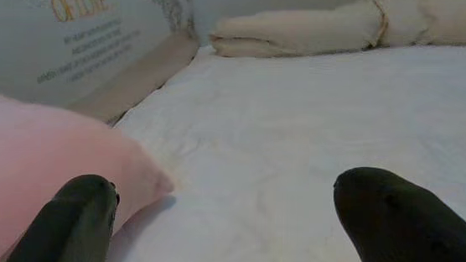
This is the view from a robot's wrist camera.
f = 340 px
What would a ruler say the pillow near (x=351, y=27) is, lengthwise?

19.7 inches

width of the pillow near (x=351, y=27)?

5.1 inches

